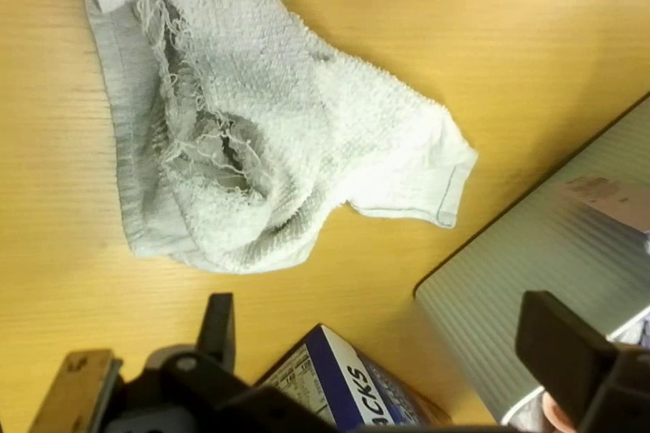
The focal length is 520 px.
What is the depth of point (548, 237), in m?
0.41
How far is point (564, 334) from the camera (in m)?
0.14
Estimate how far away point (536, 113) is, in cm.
42.4
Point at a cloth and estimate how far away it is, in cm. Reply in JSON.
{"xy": [272, 130], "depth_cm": 31.6}
